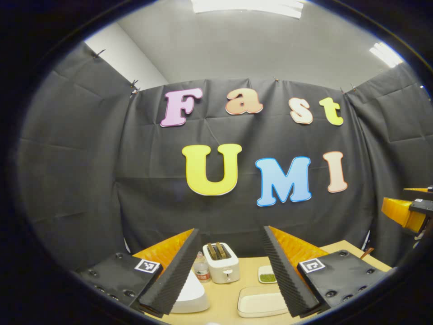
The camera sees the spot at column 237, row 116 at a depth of 91.0 centimetres.
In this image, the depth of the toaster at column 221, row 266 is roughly 46.2 centimetres.
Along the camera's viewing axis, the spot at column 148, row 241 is 81.6 centimetres out.
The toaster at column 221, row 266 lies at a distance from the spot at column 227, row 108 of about 103.6 centimetres.
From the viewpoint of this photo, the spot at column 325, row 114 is 83.4 centimetres away.
